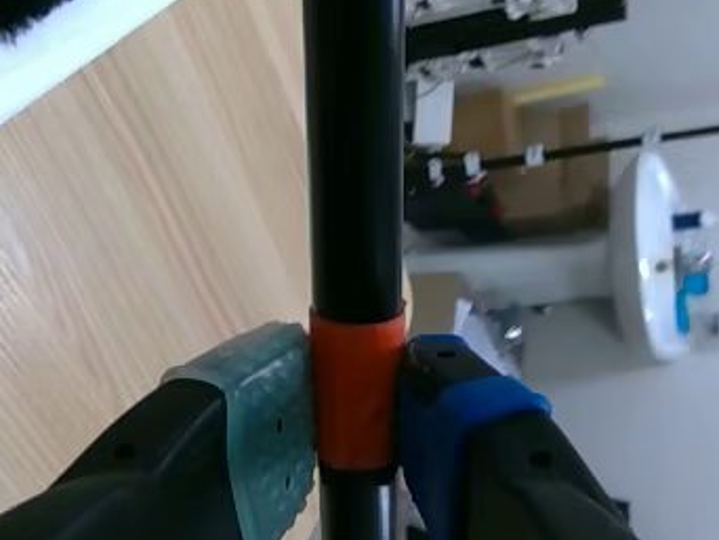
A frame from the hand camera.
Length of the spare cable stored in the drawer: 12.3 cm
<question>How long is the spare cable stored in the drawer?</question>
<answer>12.3 cm</answer>
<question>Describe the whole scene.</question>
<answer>A gripper with one pale green fingertip and one blue fingertip is closed around an upright black pole with an orange band. A light wood-grain surface fills the left side. On the right, the blurry background appears turned sideways and shows a white basin, brown boxes and a thin dark bar.</answer>
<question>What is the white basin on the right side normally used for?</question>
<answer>It is normally used for washing hands or rinsing things with water.</answer>
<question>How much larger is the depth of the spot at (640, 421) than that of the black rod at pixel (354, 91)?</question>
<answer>Roughly 211.7 cm.</answer>
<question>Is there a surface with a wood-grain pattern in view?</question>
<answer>Yes, there is.</answer>
